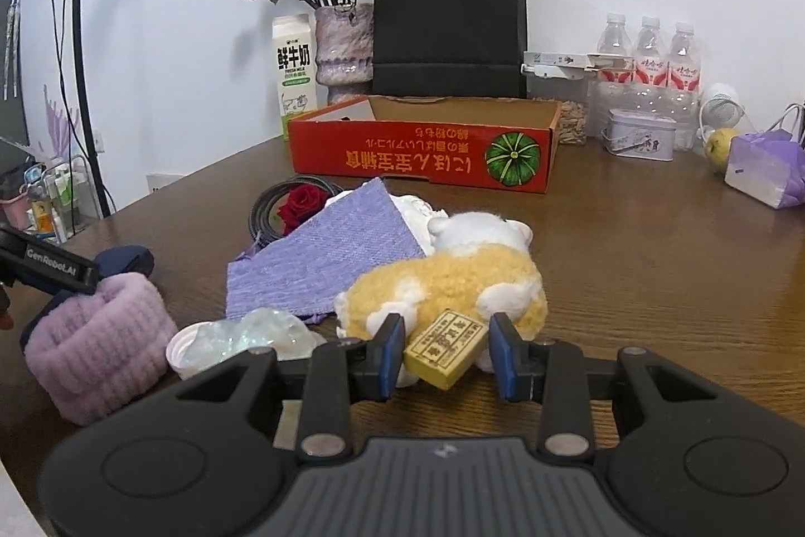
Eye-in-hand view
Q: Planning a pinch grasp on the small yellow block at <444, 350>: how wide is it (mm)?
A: Approximately 20 millimeters.
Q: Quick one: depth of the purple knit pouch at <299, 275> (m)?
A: Approximately 0.280 meters.
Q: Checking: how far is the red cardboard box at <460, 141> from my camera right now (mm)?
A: Approximately 437 millimeters.
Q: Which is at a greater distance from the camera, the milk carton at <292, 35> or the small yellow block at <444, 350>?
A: The milk carton.
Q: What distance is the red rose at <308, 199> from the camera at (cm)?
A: Approximately 33.5 centimeters.
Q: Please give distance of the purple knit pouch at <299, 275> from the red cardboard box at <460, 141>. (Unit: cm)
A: Approximately 23.3 centimeters.
